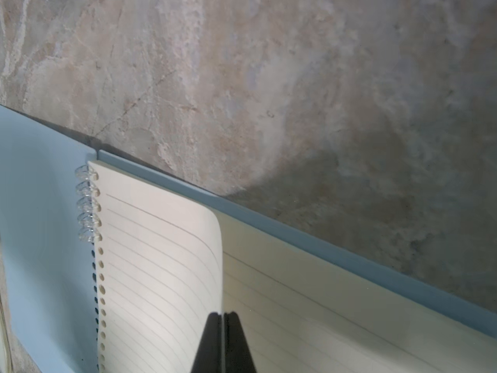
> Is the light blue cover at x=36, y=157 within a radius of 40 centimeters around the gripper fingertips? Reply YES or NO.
YES
